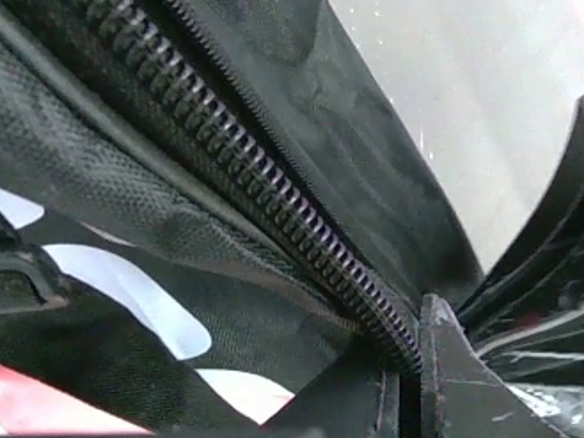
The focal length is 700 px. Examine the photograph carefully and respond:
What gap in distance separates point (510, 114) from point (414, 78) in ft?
0.30

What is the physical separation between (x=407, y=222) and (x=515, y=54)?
214 mm

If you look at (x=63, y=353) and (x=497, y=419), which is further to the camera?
(x=63, y=353)

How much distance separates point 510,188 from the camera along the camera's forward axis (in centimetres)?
42.9

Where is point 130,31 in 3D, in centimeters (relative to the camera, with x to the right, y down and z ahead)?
(-1.7, -2.1, 8.0)

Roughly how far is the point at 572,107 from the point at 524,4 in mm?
86

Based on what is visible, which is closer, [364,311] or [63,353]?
[364,311]

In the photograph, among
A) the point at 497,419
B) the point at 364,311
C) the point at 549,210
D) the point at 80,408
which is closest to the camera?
the point at 497,419

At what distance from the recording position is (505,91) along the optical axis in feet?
1.41

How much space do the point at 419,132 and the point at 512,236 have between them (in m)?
0.10

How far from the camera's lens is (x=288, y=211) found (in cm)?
9.4

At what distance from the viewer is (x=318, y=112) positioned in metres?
0.28

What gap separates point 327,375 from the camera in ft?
0.33

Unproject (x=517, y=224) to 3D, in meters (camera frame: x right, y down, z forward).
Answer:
(0.146, 0.003, 0.433)

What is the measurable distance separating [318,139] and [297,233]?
0.19 meters

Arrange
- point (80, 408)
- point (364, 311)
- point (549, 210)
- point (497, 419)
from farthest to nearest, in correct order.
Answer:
point (80, 408), point (549, 210), point (364, 311), point (497, 419)

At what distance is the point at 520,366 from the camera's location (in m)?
0.24

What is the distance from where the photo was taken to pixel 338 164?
28.2cm

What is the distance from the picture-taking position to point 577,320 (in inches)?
8.54

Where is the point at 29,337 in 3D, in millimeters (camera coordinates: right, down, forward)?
(-76, 35, 219)

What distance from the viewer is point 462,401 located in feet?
0.29

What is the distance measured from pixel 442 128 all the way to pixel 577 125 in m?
0.20

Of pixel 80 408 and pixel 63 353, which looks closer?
pixel 63 353
